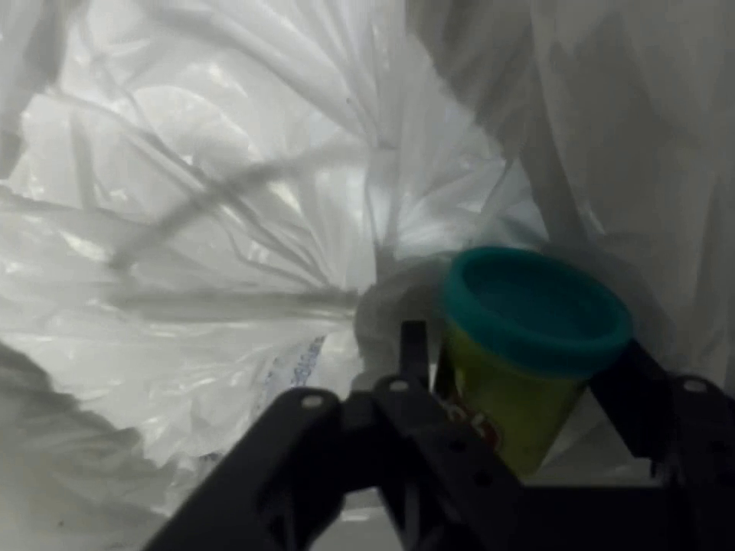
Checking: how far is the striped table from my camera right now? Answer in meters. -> I can't answer that: there isn't a striped table in the photo.
Locate a teal-lidded container and estimate the distance from the camera (meters). -> [534, 321], 0.147 m
What's the depth to the point at [25, 33]? Answer in meters. -> 0.137 m
